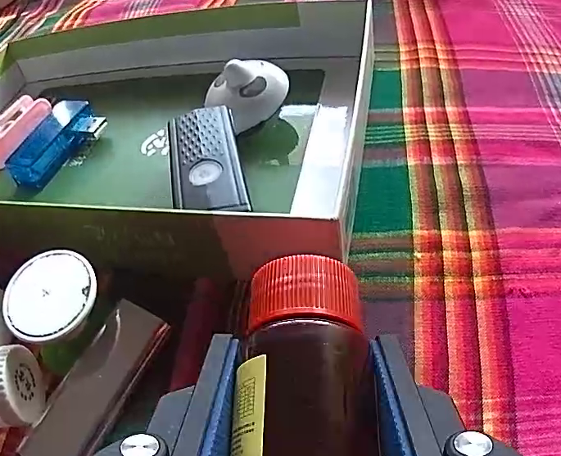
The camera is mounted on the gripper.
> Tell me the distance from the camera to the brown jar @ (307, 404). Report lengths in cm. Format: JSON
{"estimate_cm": 9.5}
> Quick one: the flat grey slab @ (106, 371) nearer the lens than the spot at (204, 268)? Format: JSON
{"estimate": true}
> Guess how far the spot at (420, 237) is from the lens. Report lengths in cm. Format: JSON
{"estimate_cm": 17.6}
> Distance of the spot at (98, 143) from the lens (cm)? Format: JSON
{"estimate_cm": 24.5}
